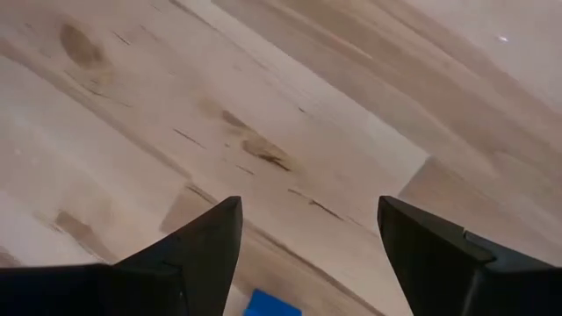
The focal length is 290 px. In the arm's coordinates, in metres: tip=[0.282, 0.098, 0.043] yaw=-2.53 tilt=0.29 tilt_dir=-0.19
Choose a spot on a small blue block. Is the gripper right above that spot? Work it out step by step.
Small blue block: pixel (260, 302)
Where the gripper would land: (324, 177)
Error right in the picture ≈ -0.037 m
Error up in the picture ≈ -0.080 m
Picture right, in the arm's axes = (cos(yaw), sin(yaw)) = (cos(-2.53), sin(-2.53)) = (-0.819, -0.574)
Picture up, in the arm's axes = (-sin(yaw), cos(yaw)) = (0.574, -0.819)
Move = error right * picture right + error up * picture up = -0.037 * (-0.819, -0.574) + (-0.080) * (0.574, -0.819) = (-0.016, 0.087) m
Target = tip + move = (0.282, 0.098) + (-0.016, 0.087) = (0.266, 0.185) m
Distance to move = sqrt((-0.016)^2 + 0.087^2) = 0.088 m
Lined up (within 0.02 m)? 0.088 >= 0.02, so no
